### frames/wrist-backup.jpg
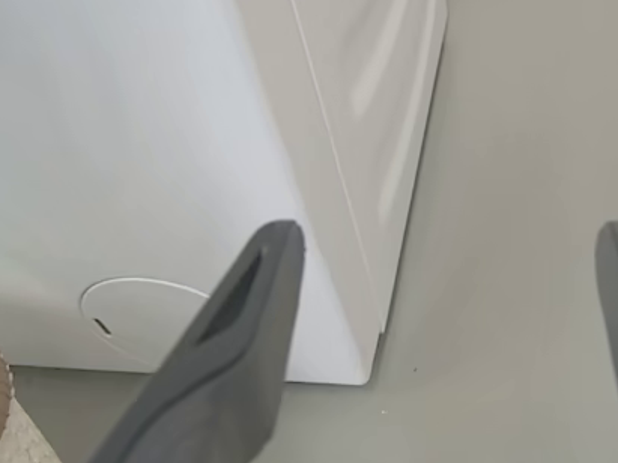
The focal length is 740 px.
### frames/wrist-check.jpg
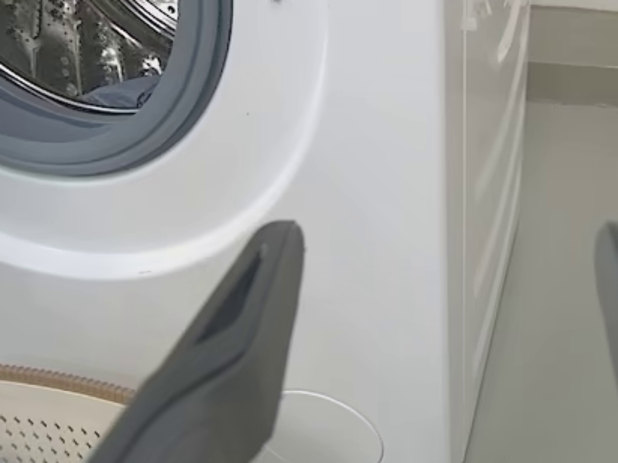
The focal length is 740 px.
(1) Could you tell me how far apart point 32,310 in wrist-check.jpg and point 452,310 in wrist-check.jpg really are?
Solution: 32.8 cm
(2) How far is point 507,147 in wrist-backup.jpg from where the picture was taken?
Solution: 58.7 cm
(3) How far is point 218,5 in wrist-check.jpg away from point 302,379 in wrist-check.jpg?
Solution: 27.6 cm
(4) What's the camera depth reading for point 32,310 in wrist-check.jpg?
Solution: 61.7 cm
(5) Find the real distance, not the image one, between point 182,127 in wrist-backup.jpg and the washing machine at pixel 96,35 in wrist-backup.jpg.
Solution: 5.0 cm
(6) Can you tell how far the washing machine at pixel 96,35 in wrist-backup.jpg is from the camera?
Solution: 28.1 cm
